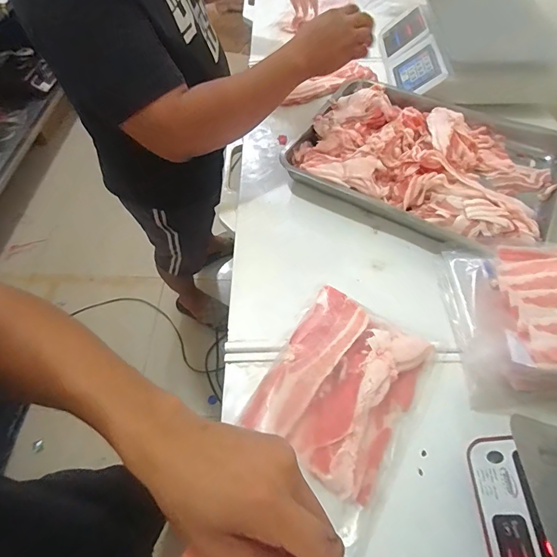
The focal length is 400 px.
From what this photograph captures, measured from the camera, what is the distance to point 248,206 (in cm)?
71.0

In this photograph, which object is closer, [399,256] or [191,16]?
[399,256]

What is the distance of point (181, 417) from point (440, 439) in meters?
0.338

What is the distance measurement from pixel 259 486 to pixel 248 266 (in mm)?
422

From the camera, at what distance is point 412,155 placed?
64.9cm

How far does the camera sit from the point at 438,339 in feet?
1.812

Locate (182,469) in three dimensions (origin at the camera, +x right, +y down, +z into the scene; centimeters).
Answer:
(-6.1, 12.0, 25.8)

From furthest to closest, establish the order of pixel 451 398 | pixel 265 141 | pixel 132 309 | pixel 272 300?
pixel 132 309
pixel 265 141
pixel 272 300
pixel 451 398

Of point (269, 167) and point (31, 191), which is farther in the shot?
point (31, 191)

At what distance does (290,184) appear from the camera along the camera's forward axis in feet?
2.380

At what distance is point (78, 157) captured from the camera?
207.3 cm

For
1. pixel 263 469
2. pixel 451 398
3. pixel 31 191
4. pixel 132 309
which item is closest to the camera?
pixel 263 469

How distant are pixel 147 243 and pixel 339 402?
1821 millimetres

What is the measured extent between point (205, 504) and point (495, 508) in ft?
1.062

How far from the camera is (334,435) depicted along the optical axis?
0.474 meters

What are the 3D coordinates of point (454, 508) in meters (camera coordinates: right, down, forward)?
(0.182, 0.238, 0.439)

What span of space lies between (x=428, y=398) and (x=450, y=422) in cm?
3.4

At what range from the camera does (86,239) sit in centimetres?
198.9

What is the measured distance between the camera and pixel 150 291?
5.774 ft

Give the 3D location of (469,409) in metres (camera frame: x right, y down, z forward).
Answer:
(0.231, 0.159, 0.507)

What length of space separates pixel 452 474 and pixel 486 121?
0.642 m

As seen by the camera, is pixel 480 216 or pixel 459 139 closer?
pixel 480 216

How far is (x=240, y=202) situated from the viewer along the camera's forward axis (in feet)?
2.351
